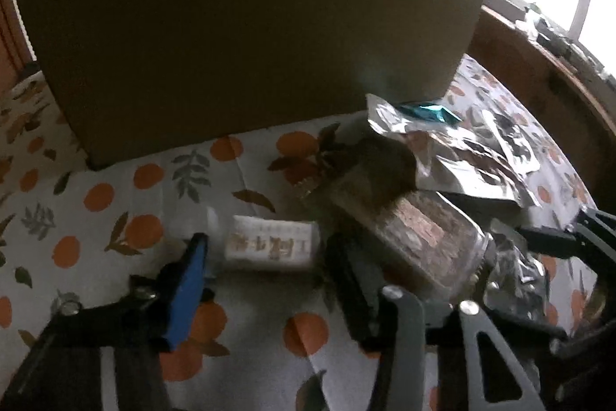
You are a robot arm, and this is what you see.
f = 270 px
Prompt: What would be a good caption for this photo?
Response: Black robotic grippers reach toward small packaged items on a fruit-print tablecloth.

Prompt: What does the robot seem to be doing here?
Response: It seems to be picking up a small white printed item from the table.

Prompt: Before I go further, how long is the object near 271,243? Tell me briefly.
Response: About 41 mm, I think.

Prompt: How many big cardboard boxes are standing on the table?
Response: Just one.

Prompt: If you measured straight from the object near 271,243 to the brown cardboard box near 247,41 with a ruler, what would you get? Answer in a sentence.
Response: I'd say 97 mm.

